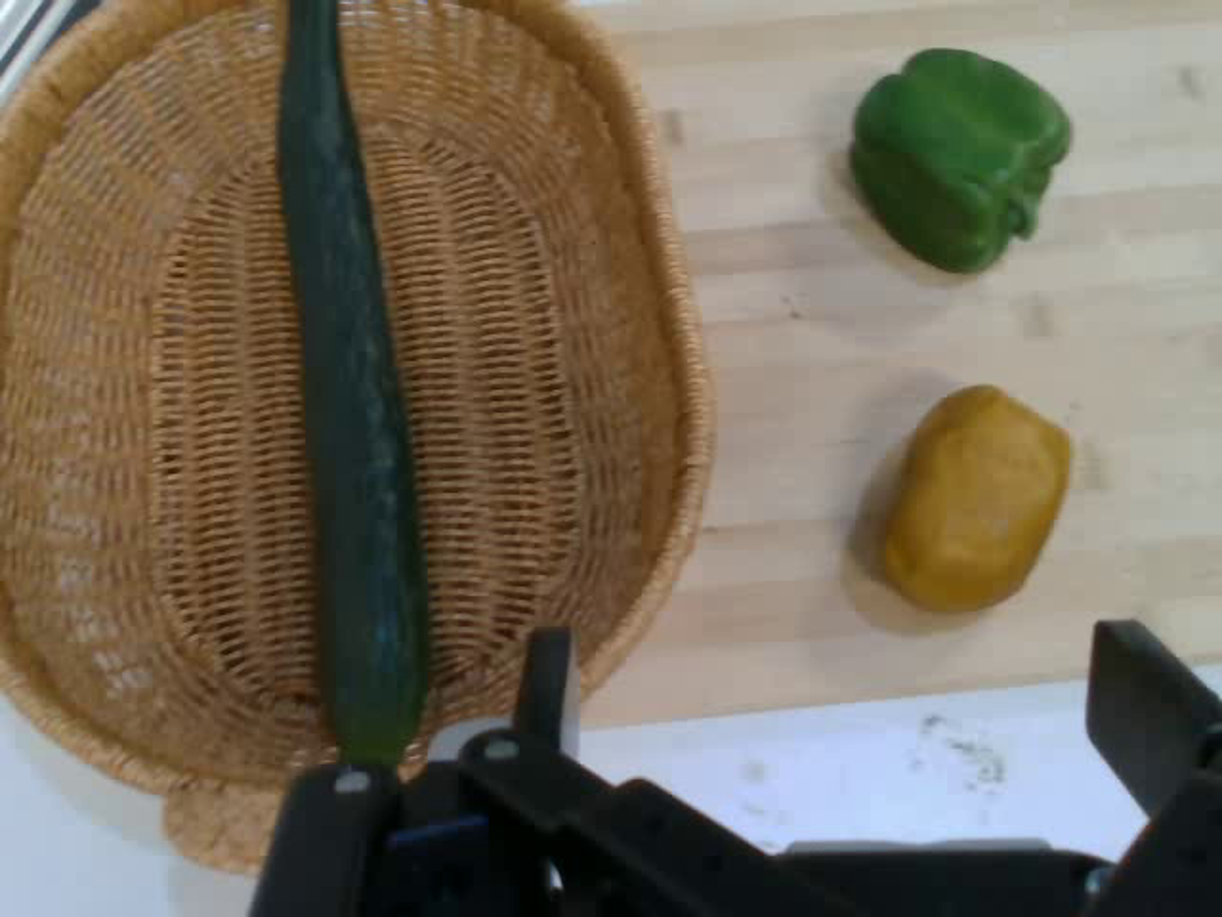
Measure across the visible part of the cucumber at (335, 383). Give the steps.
Physical size: about 3.6 cm
Edges: (301, 386), (396, 378)
Size in pixels = sqrt((396 - 301)^2 + (386 - 378)^2) = 95 px
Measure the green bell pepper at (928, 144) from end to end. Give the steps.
Physical size: about 8.4 cm
Edges: (858, 109), (1039, 199)
Size in pixels = sqrt((1039 - 858)^2 + (199 - 109)^2) = 202 px
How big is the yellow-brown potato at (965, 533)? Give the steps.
Physical size: about 8.3 cm
Edges: (940, 610), (1010, 398)
Size in pixels = sqrt((1010 - 940)^2 + (610 - 398)^2) = 223 px
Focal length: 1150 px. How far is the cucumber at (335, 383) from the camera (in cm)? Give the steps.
Distance = focal length * physical size / size in pixels = 1150 * 3.6 / 95 = 43.6 cm
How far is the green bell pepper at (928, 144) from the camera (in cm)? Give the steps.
Distance = focal length * physical size / size in pixels = 1150 * 8.4 / 202 = 47.8 cm
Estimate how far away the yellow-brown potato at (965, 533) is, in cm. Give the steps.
Distance = focal length * physical size / size in pixels = 1150 * 8.3 / 223 = 42.8 cm
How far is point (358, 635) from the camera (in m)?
0.40
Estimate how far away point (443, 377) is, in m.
0.48
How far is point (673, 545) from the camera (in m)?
0.38
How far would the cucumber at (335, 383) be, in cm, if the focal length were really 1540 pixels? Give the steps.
Distance = focal length * physical size / size in pixels = 1540 * 3.6 / 95 = 58.4 cm
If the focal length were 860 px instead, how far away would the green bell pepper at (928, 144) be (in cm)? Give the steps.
Distance = focal length * physical size / size in pixels = 860 * 8.4 / 202 = 35.8 cm
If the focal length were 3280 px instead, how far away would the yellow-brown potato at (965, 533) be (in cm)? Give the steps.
Distance = focal length * physical size / size in pixels = 3280 * 8.3 / 223 = 122.1 cm
